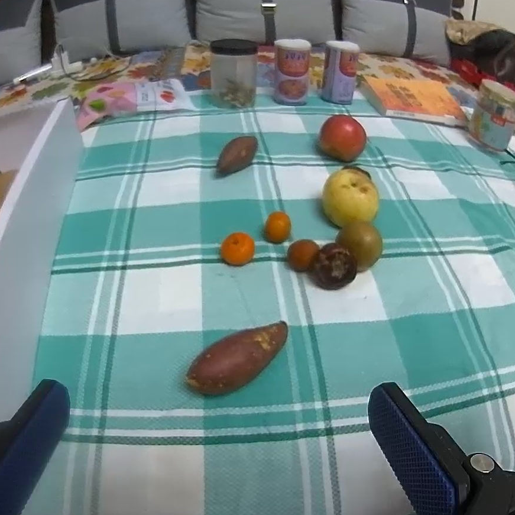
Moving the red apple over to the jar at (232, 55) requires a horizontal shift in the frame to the left.
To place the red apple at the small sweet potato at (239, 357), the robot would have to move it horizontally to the left in the image.
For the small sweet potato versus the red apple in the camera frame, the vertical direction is down.
